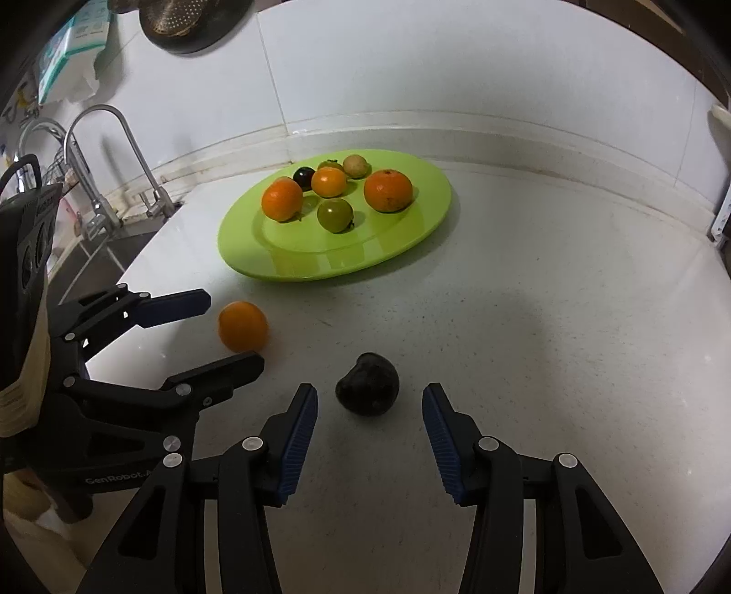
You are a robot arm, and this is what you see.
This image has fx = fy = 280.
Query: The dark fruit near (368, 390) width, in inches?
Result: 1.0
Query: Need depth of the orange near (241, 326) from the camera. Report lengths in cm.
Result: 15.1
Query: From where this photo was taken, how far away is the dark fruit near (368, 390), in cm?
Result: 12.2
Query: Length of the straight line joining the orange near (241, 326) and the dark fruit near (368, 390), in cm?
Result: 8.3
